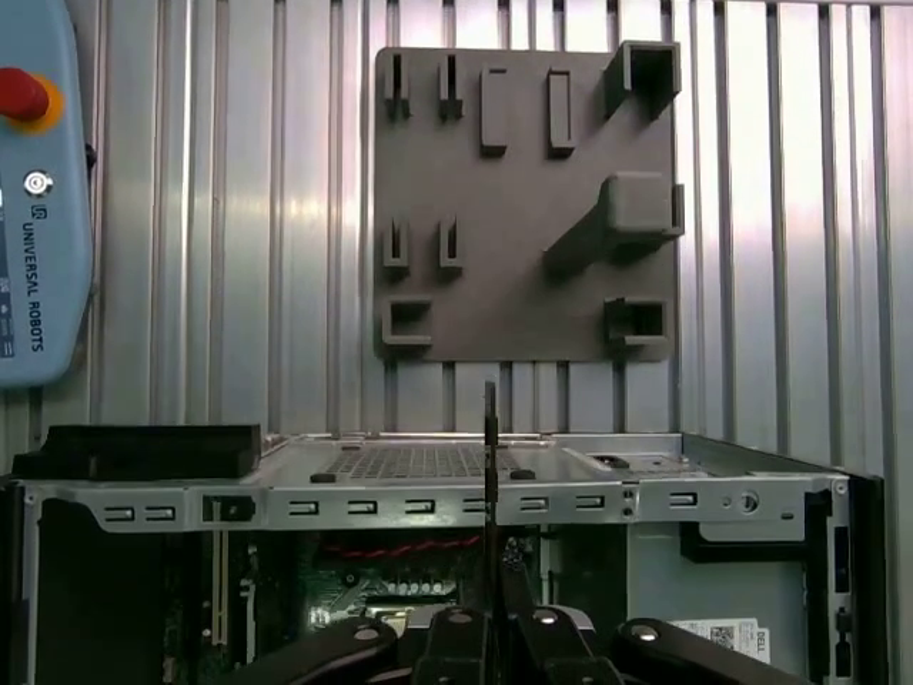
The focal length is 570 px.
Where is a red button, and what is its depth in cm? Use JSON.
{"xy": [23, 96], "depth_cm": 32.7}
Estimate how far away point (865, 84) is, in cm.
41.1
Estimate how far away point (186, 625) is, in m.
0.357
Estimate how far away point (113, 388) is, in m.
0.376
